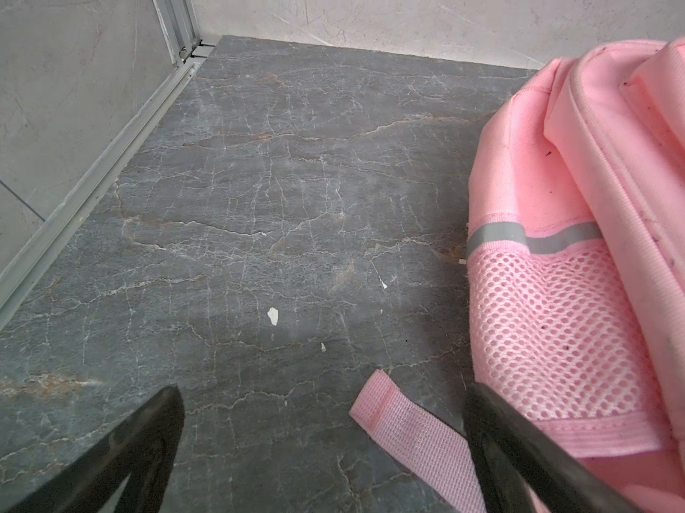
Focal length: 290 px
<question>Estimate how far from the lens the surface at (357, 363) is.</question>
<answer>about 160 millimetres</answer>
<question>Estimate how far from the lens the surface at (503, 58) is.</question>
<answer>about 363 millimetres</answer>
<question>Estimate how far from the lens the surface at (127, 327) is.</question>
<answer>about 158 millimetres</answer>
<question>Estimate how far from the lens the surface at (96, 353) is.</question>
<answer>about 149 millimetres</answer>
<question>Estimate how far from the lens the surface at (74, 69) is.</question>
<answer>about 242 millimetres</answer>
